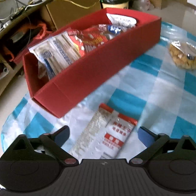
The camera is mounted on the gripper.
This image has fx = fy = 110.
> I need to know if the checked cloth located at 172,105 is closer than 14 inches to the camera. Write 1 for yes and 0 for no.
1
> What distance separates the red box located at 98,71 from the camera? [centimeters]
16.9 centimeters
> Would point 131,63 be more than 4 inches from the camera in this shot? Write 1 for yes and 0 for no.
1
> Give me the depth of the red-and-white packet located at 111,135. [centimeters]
14.6 centimeters
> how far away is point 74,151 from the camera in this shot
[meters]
0.142 meters
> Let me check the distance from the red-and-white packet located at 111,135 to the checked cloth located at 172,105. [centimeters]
10.7 centimeters
